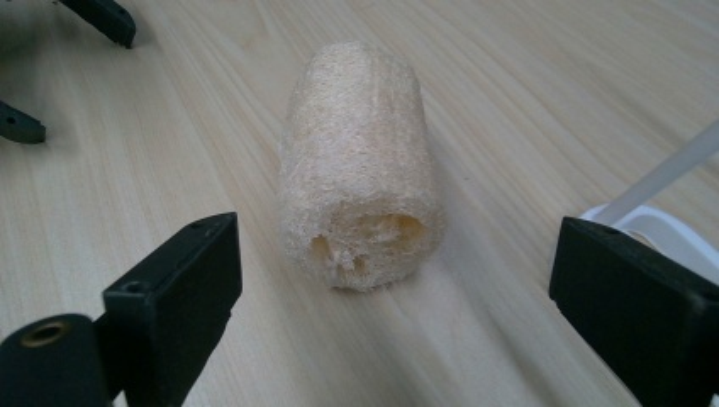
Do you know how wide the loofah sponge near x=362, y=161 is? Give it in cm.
That'd be about 5.5 cm.
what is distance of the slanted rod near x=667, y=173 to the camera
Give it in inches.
Depth: 4.9 in.
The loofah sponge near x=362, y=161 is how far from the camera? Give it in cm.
The camera is 12.2 cm from the loofah sponge near x=362, y=161.
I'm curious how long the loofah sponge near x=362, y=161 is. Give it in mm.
I make the loofah sponge near x=362, y=161 about 102 mm.
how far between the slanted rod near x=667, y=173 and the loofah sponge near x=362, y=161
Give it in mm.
approx 104 mm
